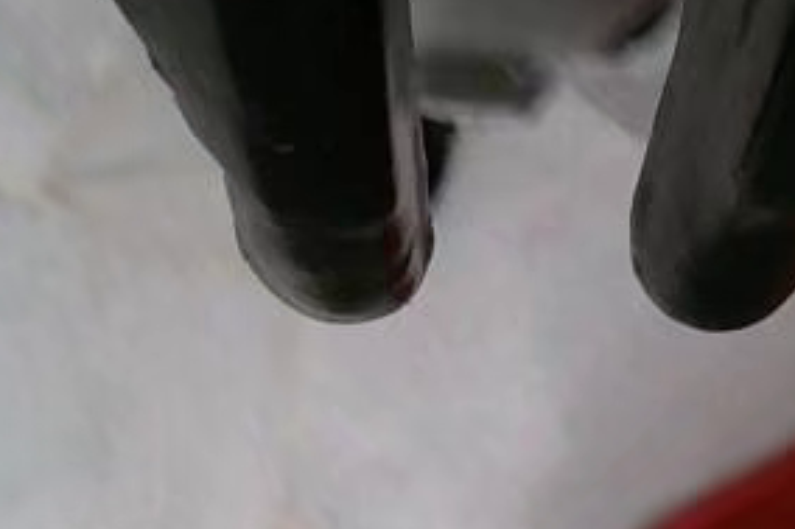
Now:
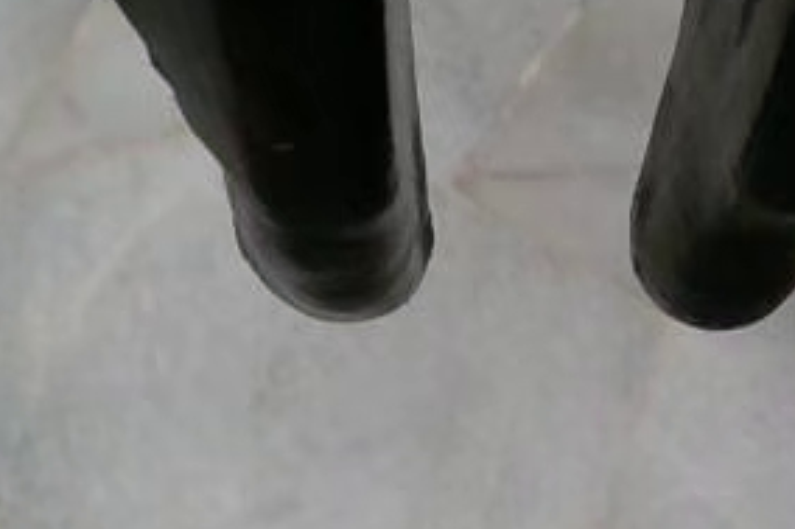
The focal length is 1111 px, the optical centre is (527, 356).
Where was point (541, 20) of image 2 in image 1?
[100, 9]
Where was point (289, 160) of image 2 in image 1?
on the gripper
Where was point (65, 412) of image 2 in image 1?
out of view
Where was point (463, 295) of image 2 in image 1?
[83, 310]
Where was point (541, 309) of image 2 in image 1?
[171, 307]
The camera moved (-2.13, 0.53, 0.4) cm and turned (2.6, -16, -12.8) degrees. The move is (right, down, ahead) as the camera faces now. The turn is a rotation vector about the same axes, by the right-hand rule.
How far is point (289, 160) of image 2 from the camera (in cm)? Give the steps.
Match in image 1: it moves with the camera, so can't triangulate
Depth by eye: about 7.0 cm
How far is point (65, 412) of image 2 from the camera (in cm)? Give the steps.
Match in image 1: out of view, so can't triangulate
Depth by eye: about 64.3 cm
